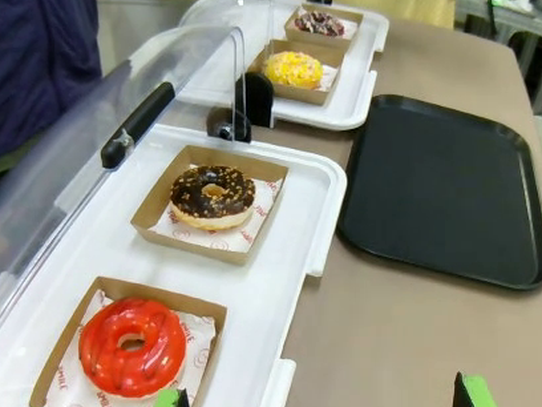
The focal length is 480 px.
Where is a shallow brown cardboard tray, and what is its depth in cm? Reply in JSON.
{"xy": [193, 154], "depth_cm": 56.0}
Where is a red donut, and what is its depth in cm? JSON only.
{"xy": [136, 373], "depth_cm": 36.0}
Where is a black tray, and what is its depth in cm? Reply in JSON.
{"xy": [443, 200], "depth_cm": 58.2}
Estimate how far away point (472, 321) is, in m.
0.467
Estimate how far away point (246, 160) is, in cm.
55.5
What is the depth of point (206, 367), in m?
0.396
